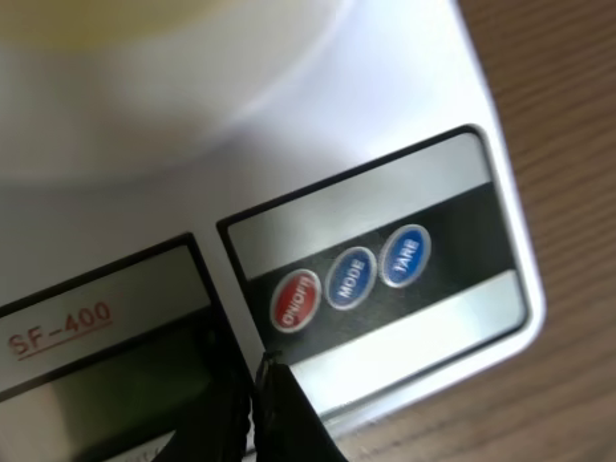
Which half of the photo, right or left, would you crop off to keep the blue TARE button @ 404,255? Left.
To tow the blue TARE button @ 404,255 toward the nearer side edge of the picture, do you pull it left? No.
